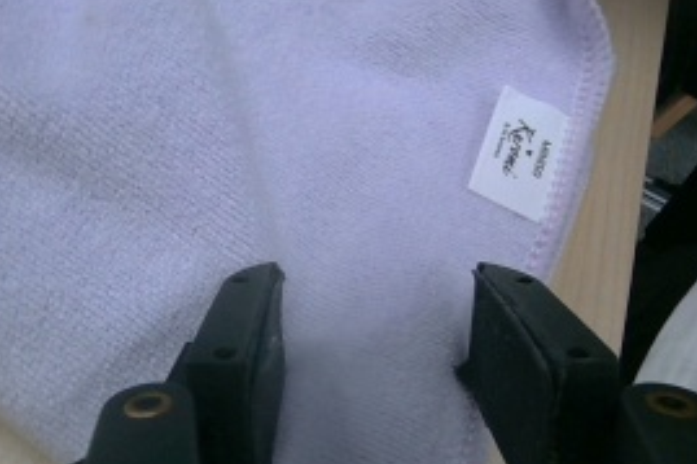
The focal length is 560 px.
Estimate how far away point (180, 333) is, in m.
0.100
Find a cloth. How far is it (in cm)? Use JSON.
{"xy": [79, 136], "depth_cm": 10.4}
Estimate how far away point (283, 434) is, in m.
0.095
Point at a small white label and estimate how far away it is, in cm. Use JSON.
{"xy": [524, 138], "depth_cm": 17.0}
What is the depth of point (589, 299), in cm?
16.2
